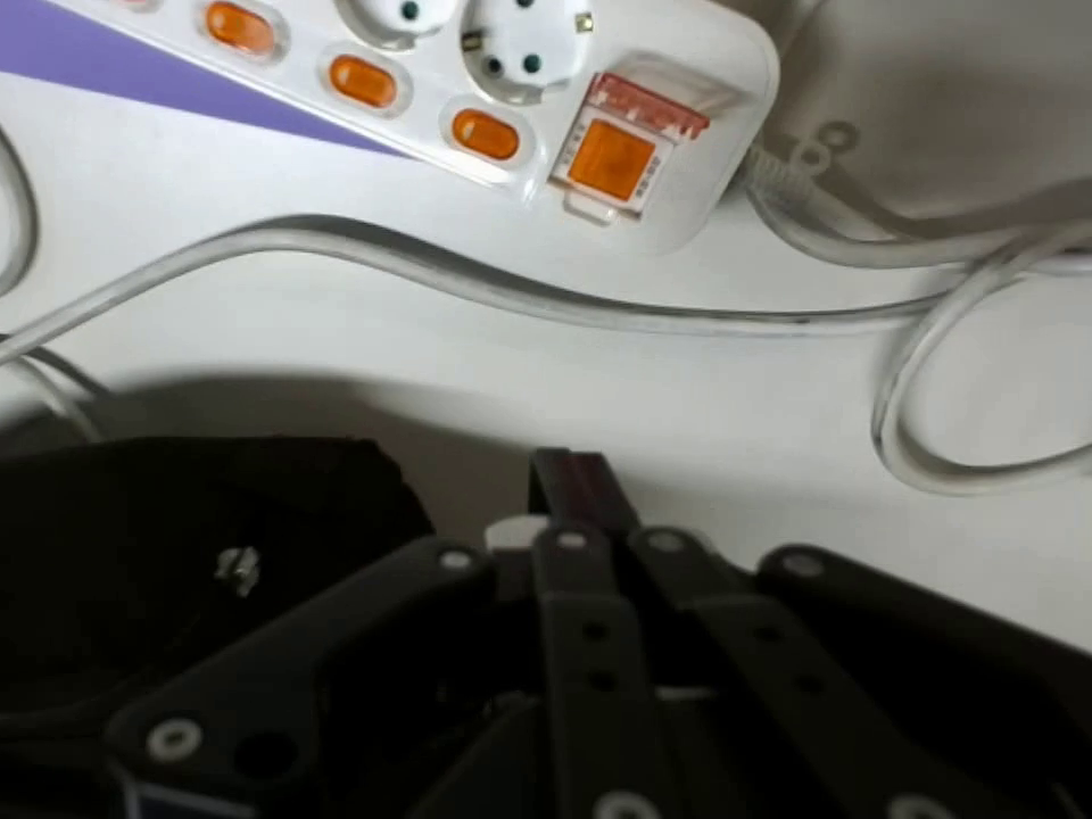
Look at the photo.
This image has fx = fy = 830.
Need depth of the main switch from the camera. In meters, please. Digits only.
0.265

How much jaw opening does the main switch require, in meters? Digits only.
0.022

